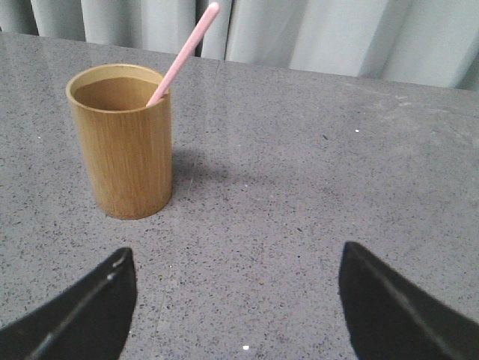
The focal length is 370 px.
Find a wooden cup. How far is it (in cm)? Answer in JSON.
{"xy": [123, 134], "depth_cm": 29.5}
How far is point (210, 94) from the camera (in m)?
0.560
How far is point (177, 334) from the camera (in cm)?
29.3
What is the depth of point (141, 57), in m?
0.619
